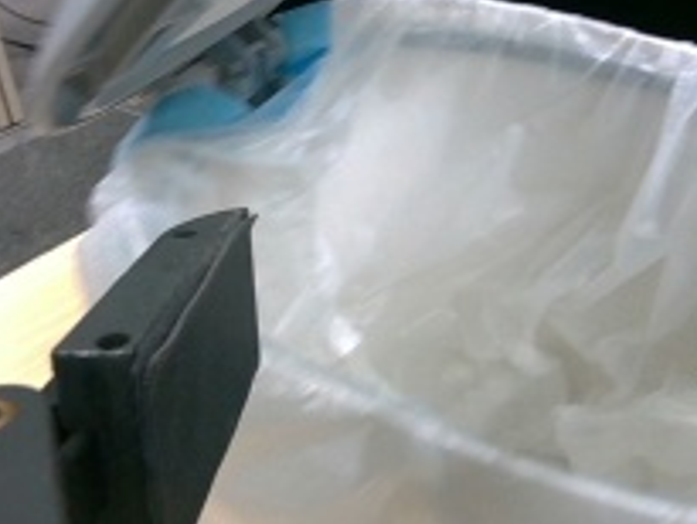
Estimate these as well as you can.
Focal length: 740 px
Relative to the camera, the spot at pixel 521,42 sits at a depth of 26.6 cm.
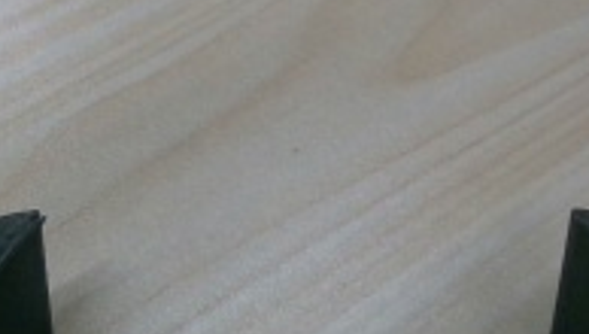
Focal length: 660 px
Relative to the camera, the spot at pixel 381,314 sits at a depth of 11.0 cm.
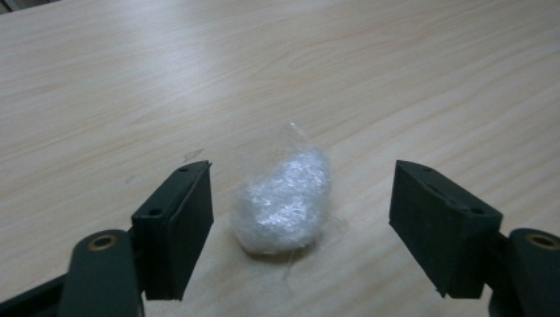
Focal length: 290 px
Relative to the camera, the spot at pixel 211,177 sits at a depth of 14.3 cm.
